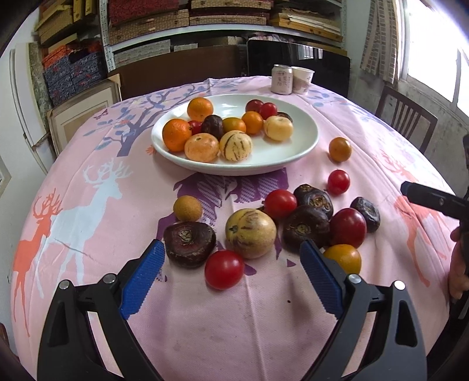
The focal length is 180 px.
the plate @ (269, 155) ↔ the paper cup @ (302, 76) distance: 39 cm.
object width the small red tomato @ (225, 265): 3 cm.
nearest to cam (the paper cup|the orange-yellow fruit @ (201, 107)): The orange-yellow fruit.
depth at the plate: 23 cm.
